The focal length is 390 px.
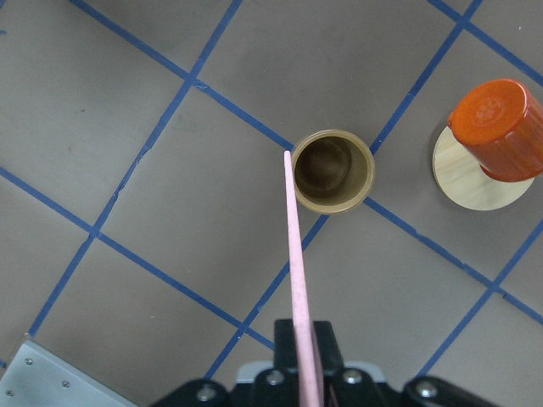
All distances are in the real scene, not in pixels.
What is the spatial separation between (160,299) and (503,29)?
0.56m

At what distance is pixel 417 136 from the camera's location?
0.49 m

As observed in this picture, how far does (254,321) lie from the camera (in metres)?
0.54

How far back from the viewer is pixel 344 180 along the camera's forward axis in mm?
491

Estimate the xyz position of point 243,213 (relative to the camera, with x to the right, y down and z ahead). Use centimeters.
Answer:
(-3.9, 1.3, 51.9)

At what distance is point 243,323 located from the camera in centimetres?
54.4

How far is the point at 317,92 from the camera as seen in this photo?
49.0 centimetres

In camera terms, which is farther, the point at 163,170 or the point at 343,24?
the point at 163,170

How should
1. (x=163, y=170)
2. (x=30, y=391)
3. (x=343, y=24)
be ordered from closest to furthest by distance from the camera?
(x=343, y=24) → (x=163, y=170) → (x=30, y=391)

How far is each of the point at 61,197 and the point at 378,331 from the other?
463 millimetres

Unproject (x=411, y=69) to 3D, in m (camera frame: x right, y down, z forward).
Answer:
(0.169, -0.165, 0.482)

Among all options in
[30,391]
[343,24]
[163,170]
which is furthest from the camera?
[30,391]

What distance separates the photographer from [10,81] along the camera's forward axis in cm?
50.1

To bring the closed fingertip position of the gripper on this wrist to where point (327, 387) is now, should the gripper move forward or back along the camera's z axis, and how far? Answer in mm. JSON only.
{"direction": "back", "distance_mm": 42}

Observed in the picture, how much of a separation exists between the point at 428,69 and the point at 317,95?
0.14m

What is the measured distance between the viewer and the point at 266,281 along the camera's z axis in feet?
1.75

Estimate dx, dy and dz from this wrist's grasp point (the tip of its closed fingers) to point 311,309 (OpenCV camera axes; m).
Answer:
(0.041, 0.086, 0.377)

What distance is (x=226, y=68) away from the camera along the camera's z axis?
0.49 meters

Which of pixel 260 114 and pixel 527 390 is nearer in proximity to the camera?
pixel 260 114

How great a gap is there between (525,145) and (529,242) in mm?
243

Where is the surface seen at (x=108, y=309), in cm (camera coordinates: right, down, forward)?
(-22.9, 14.8, 54.7)

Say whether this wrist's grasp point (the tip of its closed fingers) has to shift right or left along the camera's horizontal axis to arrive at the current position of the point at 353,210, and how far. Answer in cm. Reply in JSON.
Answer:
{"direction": "right", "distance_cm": 9.2}

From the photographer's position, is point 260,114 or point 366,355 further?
point 366,355

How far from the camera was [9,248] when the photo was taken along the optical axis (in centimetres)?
53.8

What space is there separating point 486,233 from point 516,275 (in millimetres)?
72

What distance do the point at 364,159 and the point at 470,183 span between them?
188 millimetres

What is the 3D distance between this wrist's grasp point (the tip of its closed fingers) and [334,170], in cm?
35.5
